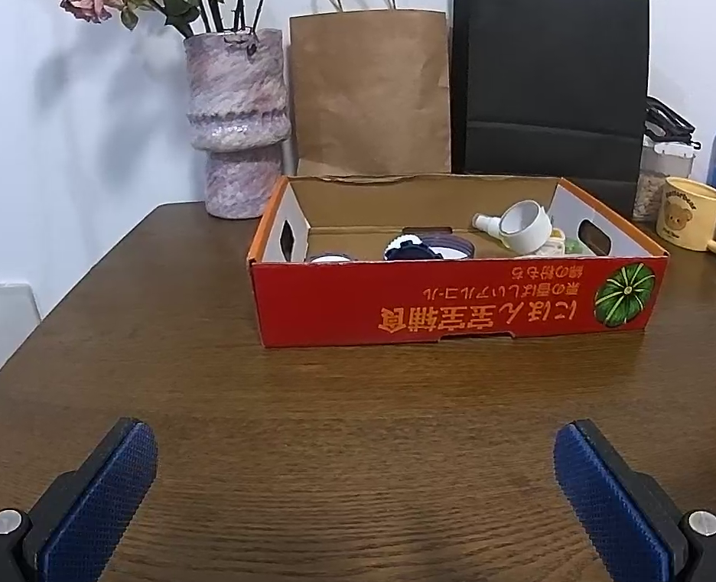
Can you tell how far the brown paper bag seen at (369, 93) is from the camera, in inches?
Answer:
21.9 in
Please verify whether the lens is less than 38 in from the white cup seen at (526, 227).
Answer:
Yes
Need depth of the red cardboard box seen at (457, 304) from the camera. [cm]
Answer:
32.8 cm
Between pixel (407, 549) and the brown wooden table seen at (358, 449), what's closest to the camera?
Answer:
Pixel (407, 549)
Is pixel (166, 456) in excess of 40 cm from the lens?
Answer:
No
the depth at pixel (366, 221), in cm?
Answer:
53.3 cm
